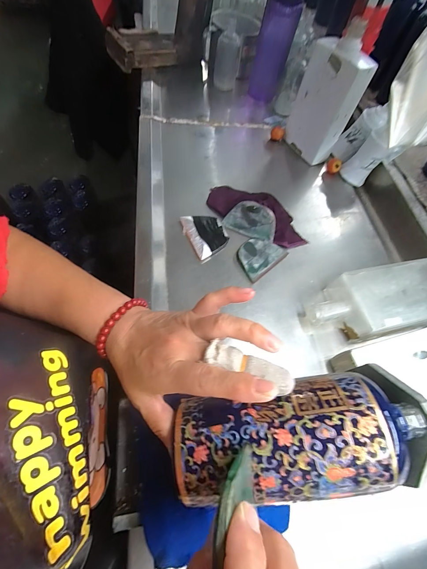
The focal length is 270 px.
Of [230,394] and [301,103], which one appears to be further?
[301,103]

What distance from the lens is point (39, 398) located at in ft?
0.610

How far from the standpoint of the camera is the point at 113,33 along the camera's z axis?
2.063ft

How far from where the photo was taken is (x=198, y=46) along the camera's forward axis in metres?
0.676

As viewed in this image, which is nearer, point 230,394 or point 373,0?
point 230,394

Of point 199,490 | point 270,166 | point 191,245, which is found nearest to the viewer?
point 199,490

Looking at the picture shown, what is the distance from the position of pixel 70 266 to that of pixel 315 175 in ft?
1.662

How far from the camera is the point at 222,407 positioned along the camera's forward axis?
0.210 m

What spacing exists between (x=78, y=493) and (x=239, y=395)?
130 mm

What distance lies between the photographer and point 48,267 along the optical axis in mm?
276

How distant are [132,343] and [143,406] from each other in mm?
52

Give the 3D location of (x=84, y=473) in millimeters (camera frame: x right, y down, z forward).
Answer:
(-93, 137, 192)

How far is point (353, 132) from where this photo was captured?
1.763 feet

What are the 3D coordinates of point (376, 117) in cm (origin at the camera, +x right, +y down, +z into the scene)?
(31.2, -32.0, 50.8)

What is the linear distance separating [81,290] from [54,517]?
0.562ft

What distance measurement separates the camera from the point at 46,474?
0.552 ft

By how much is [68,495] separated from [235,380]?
0.431ft

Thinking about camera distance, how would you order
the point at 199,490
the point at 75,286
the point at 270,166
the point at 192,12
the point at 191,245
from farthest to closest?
the point at 192,12 → the point at 270,166 → the point at 191,245 → the point at 75,286 → the point at 199,490

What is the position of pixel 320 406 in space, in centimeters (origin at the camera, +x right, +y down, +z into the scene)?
(7.7, 8.8, 19.2)

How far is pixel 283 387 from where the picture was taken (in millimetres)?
191

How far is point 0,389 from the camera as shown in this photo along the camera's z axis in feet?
0.544

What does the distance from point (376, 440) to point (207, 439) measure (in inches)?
4.48
